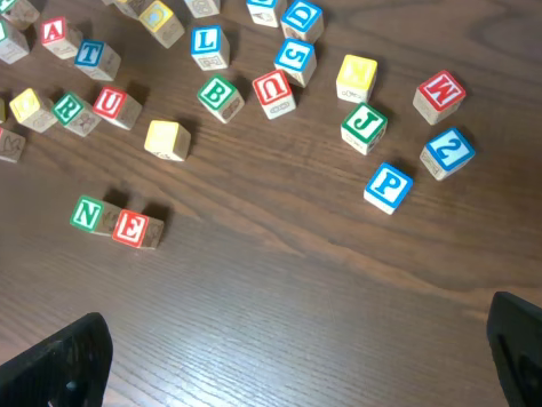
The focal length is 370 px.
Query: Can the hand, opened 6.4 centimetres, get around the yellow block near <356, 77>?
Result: yes
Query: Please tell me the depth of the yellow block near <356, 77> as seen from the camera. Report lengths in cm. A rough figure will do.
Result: Somewhere near 33 centimetres.
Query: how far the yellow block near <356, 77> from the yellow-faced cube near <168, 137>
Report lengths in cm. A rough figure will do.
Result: ~18 centimetres
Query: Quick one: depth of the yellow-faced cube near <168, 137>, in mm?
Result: About 353 millimetres.
